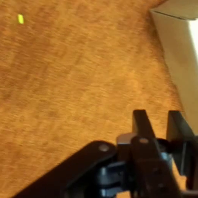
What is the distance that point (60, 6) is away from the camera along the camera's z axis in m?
0.22

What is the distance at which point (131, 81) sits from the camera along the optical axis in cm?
27.3

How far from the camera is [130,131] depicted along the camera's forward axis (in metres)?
0.30

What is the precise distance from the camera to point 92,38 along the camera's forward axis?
9.37 inches

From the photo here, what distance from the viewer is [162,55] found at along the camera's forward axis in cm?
27.4

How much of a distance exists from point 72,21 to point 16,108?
0.09 m

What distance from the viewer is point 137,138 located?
0.13 m

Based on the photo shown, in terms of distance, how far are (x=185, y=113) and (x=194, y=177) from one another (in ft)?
0.62

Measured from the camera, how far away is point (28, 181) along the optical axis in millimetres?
280

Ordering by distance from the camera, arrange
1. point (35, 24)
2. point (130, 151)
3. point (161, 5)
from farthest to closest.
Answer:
point (161, 5) > point (35, 24) > point (130, 151)

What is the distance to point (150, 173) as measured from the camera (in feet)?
0.32

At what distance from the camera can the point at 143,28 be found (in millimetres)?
253

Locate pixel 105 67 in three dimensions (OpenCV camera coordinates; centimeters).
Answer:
(0.6, -2.8, 25.5)

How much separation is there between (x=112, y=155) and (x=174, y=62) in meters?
0.17

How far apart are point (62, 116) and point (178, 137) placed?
0.459 feet

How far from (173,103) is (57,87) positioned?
0.13 metres

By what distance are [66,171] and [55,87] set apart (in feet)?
0.48

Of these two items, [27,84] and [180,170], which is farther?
[27,84]

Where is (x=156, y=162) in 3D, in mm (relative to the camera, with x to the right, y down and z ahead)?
(21, 23, 103)

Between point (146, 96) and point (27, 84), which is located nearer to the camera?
point (27, 84)

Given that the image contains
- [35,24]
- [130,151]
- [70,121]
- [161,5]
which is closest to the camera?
[130,151]

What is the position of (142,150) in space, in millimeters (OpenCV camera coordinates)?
(19, 22, 119)
